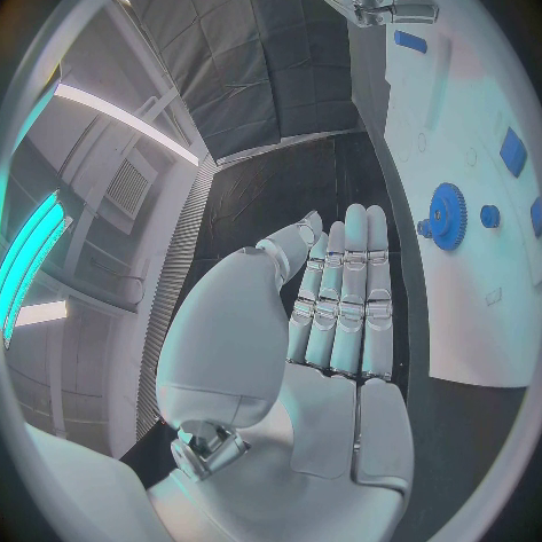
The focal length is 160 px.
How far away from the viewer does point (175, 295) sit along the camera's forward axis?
1.01 m

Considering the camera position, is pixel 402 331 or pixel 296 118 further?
pixel 296 118

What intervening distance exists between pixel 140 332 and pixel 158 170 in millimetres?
1811

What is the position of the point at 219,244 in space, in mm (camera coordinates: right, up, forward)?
(-345, 142, 1004)

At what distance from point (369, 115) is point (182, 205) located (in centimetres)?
170.0

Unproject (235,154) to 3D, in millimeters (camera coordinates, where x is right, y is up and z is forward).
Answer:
(-359, 941, 1377)

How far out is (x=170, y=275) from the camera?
1112 millimetres

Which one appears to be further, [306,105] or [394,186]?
[306,105]

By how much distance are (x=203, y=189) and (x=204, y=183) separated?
3.08 inches

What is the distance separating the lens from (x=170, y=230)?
1.36 meters

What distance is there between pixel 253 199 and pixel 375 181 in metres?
0.76

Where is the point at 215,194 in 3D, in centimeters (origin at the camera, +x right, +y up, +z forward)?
(-48.4, 54.0, 125.8)

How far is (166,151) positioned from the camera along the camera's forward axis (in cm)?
177.0

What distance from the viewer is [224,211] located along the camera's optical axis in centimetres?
111.0

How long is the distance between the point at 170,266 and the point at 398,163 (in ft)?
4.76

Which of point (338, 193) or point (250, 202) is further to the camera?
point (250, 202)

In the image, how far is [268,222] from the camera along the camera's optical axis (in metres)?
0.89

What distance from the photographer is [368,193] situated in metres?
0.67

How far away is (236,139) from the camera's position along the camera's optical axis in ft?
3.80

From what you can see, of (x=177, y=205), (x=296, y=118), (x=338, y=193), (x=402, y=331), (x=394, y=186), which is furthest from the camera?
(x=177, y=205)

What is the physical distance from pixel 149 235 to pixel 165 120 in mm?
1514

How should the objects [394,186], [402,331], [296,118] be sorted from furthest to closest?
[296,118], [402,331], [394,186]

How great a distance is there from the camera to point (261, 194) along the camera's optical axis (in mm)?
997
